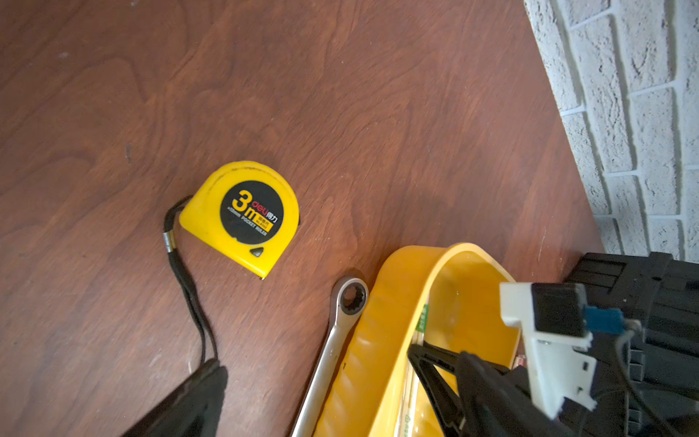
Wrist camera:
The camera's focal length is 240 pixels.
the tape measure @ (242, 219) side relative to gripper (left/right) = left
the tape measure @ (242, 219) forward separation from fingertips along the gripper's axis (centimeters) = 6
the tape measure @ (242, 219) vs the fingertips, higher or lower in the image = higher
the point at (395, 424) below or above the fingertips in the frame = below
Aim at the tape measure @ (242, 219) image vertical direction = up
